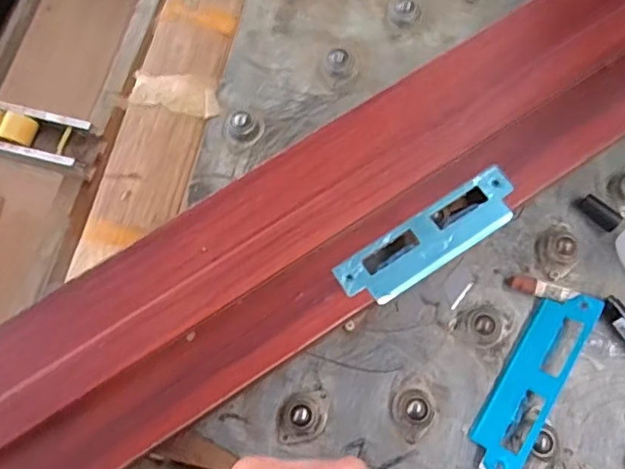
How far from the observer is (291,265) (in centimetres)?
39.7

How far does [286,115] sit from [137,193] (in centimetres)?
13.8

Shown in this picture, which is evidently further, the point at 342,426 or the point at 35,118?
the point at 35,118

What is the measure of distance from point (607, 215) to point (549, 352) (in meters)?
0.119

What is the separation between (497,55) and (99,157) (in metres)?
0.350

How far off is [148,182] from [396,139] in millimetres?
205

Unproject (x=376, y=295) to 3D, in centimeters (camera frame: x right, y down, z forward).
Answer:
(4.4, 4.2, 39.0)

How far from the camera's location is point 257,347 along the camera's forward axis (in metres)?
0.388

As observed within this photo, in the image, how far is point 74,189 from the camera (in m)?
0.509

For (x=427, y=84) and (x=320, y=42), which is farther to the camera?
(x=320, y=42)

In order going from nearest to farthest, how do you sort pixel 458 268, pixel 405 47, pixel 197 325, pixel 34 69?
pixel 197 325 → pixel 458 268 → pixel 405 47 → pixel 34 69

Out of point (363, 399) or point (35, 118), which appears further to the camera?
point (35, 118)

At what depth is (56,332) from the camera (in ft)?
1.303

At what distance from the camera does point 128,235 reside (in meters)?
0.455

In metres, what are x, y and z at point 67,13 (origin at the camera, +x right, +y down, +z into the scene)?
(-0.550, -0.498, 1.303)

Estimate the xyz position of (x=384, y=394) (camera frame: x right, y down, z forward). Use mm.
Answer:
(53, 116, 410)

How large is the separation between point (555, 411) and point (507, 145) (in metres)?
0.195

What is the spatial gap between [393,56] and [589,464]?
35.2 cm

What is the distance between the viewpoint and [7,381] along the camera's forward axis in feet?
1.271

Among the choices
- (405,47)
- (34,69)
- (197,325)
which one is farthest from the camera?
(34,69)

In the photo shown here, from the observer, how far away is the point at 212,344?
38.8 cm

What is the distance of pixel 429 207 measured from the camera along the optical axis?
0.404 m

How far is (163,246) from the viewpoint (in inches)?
16.24
